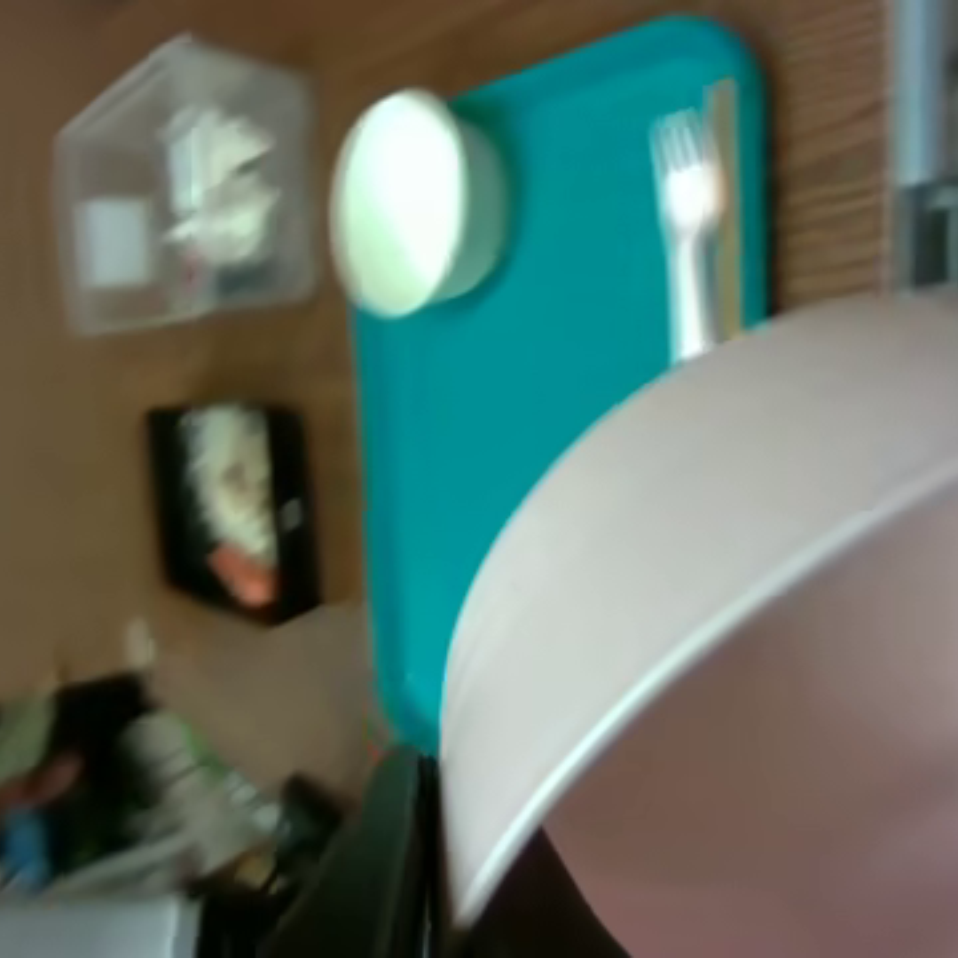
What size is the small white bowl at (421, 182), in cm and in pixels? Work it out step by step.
Actual size ≈ 11.2 cm
Edge pixels: (419, 91), (419, 307)
Size in the image = 307 − 91 = 216 px
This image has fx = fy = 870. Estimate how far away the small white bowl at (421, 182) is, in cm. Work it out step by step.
Distance = focal length × actual size / size in the image = 870 × 11.2 / 216 = 45.1 cm
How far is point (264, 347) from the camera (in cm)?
73.8
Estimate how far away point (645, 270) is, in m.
0.412
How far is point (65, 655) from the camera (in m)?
1.070
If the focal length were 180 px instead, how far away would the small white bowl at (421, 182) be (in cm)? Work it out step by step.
Distance = focal length × actual size / size in the image = 180 × 11.2 / 216 = 9.3 cm
